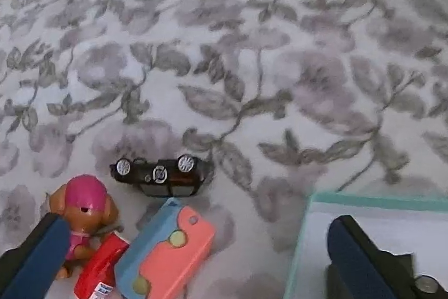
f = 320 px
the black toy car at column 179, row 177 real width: 2.5 centimetres
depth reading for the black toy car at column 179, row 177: 20.6 centimetres
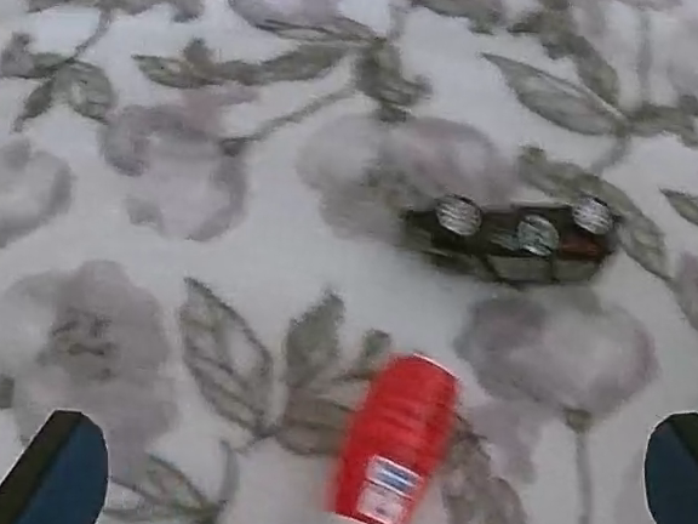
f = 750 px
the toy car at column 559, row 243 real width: 2.4 centimetres
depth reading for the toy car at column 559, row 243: 23.2 centimetres
